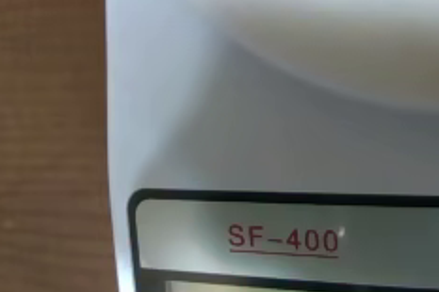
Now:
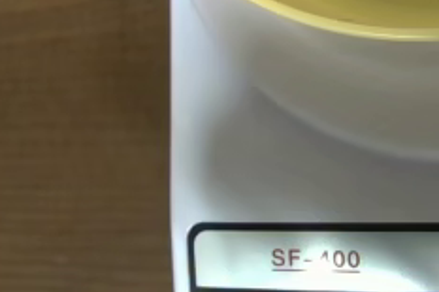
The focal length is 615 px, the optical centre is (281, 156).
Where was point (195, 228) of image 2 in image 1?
[136, 196]
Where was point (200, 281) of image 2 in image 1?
[144, 261]
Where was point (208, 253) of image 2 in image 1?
[151, 227]
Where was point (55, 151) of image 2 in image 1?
out of view
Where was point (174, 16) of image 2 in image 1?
out of view
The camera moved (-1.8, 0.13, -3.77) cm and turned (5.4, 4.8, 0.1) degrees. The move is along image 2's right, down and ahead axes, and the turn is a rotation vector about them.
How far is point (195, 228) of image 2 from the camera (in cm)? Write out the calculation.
In image 1: (136, 196)
Lens distortion: small
Corrected for the turn = (136, 196) rotated by (-5.4, -4.8, -0.1) degrees = (79, 257)
Parallax in x = 79 - 195 = -116 px
Pixels from centre = 79 - 281 = -202 px
Depth = (focal length * move right - pixels from centre * move ahead) / parallax = (615 * (-1.8) - (-202) * (-3.77)) / (-116) = (-1107 - 761.54) / (-116) = -1868.54 / (-116) = 16.1 cm
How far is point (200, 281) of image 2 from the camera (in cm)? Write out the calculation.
In image 1: (144, 261)
Lens distortion: small
Corrected for the turn = (144, 261) rotated by (-5.4, -4.8, -0.1) degrees = (85, 325)
Parallax in x = 85 - 200 = -115 px
Pixels from centre = 85 - 281 = -196 px
Depth = (focal length * move right - pixels from centre * move ahead) / parallax = (615 * (-1.8) - (-196) * (-3.77)) / (-115) = (-1107 - 738.92) / (-115) = -1845.92 / (-115) = 16.1 cm
